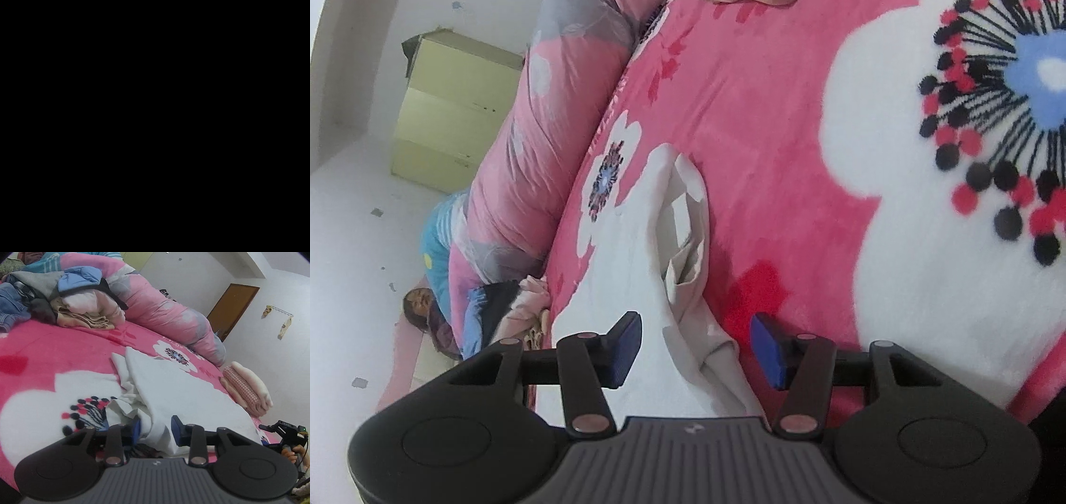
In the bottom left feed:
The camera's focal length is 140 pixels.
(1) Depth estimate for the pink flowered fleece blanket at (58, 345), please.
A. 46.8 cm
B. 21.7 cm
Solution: B
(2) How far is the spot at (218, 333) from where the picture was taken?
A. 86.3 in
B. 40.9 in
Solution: A
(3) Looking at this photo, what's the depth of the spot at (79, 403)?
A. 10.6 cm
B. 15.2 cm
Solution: B
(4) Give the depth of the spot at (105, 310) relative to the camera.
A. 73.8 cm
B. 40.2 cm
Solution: B
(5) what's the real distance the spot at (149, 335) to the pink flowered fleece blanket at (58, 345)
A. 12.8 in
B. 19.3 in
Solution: B
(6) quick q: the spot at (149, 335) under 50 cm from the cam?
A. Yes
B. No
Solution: B
